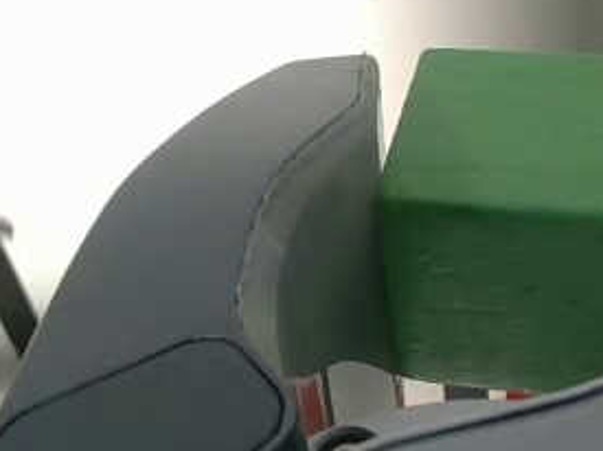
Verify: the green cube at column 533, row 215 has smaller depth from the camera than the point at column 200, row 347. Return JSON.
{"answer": false}

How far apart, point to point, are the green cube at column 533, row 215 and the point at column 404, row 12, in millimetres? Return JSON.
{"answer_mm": 151}

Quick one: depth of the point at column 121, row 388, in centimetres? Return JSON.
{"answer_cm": 7.5}

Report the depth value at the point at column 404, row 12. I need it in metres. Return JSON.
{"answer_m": 0.244}

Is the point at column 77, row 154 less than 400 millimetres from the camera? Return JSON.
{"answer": true}

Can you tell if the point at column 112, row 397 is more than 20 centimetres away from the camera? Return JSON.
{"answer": false}

